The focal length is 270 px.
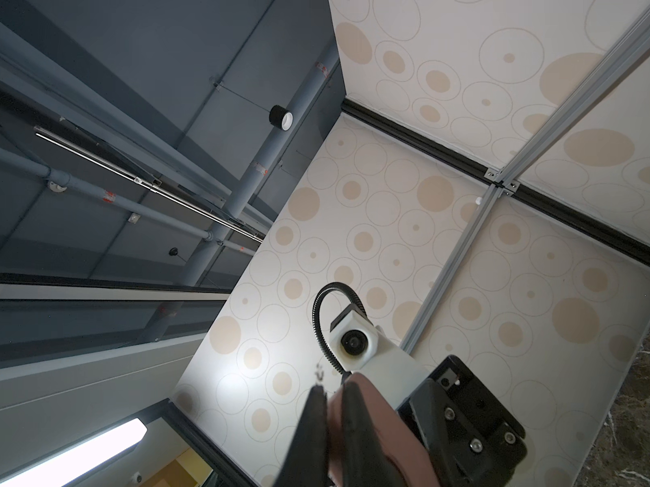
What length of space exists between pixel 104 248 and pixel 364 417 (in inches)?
123.90

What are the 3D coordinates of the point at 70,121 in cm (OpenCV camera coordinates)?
(-152.4, -69.1, 170.6)

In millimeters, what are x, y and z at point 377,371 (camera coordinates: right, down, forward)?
(42, 95, 215)

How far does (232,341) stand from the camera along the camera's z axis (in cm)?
84.0

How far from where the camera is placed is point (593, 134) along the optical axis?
48.9 cm

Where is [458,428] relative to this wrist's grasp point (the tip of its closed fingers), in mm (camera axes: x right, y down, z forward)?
(83, 63, 80)

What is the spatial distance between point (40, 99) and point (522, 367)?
2466mm

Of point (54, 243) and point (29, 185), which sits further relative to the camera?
point (54, 243)

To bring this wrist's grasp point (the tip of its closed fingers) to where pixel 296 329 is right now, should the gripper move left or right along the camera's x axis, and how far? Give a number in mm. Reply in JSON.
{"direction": "left", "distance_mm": 85}

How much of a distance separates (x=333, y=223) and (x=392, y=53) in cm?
43.6

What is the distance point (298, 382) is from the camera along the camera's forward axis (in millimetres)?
778

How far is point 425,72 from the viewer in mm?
606

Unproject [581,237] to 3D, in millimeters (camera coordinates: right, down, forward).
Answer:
(679, -15, 690)

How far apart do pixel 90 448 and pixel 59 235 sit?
2279mm

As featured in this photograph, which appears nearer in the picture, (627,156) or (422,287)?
(627,156)

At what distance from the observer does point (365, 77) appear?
0.75 meters

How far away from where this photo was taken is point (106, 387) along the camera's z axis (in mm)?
2258

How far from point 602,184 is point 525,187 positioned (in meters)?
0.16

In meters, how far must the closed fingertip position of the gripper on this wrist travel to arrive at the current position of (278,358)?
0.77

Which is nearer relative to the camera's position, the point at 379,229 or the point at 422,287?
the point at 422,287

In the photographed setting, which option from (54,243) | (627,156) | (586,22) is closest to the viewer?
(586,22)

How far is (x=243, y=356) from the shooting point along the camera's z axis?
824 mm

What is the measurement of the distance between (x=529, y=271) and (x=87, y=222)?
116.77 inches

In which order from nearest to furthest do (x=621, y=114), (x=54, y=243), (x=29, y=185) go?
(x=621, y=114), (x=29, y=185), (x=54, y=243)

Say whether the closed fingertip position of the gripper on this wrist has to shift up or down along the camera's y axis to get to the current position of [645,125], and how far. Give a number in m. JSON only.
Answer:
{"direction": "up", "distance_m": 0.232}

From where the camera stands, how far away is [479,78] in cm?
53.3

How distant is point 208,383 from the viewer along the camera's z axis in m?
0.83
